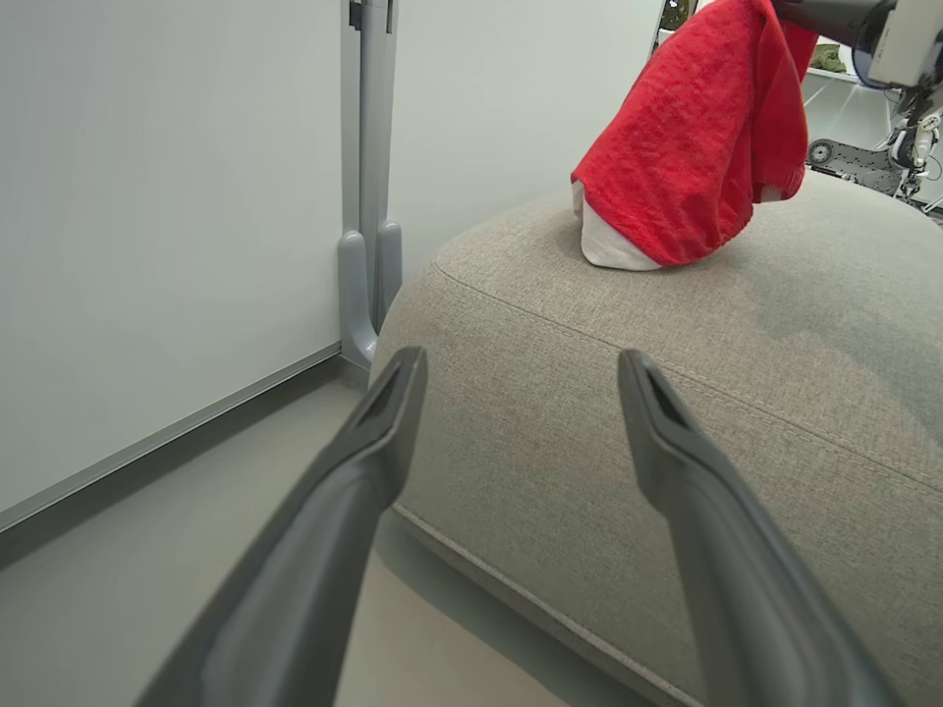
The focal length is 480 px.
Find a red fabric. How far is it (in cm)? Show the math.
Position in the image: (700, 140)
Edge pixels: (639, 77), (795, 192)
Span in pixels = sqrt((795 - 639)^2 + (192 - 77)^2) = 194 px
Real span ≈ 13.3 cm
Depth = focal length * real span / span in pixels = 480 * 13.3 / 194 = 32.9 cm
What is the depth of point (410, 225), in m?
0.702
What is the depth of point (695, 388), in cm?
27.2
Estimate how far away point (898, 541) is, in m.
0.228
